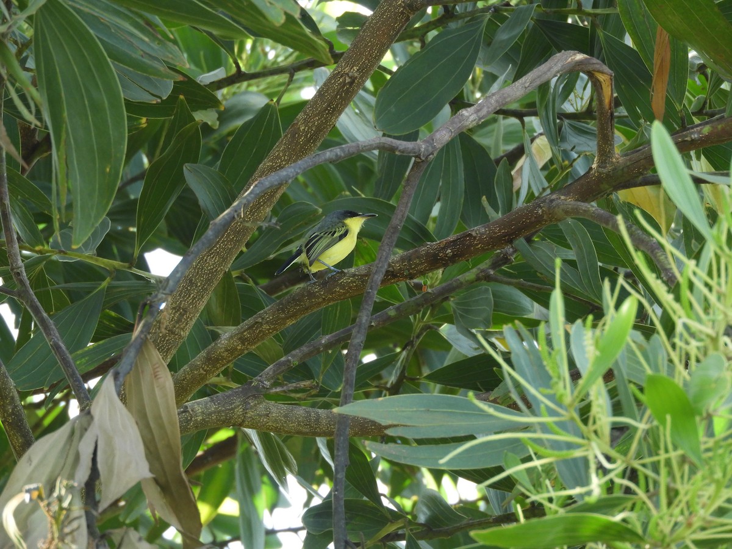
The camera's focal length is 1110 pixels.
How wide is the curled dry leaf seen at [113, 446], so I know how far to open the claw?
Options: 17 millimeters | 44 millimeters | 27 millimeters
44 millimeters
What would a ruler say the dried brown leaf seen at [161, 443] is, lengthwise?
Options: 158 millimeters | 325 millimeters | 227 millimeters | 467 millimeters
158 millimeters
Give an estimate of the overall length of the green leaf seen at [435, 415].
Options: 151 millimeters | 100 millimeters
151 millimeters
